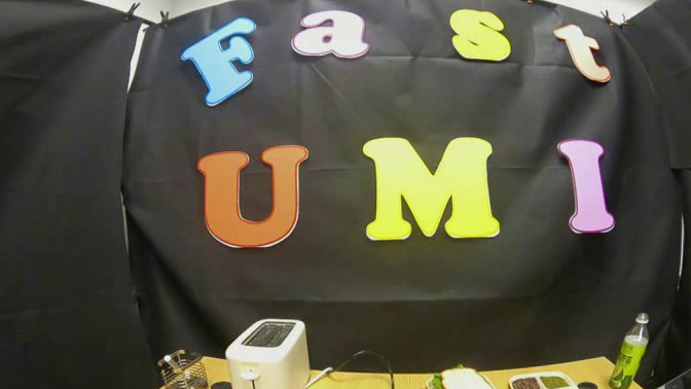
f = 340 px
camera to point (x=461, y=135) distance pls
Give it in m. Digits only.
0.800
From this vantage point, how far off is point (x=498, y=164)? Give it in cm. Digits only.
78.0
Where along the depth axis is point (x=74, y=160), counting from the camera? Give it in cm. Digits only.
65.4
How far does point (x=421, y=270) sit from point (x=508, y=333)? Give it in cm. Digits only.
31.5
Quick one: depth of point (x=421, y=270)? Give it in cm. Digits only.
75.9
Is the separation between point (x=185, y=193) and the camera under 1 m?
yes
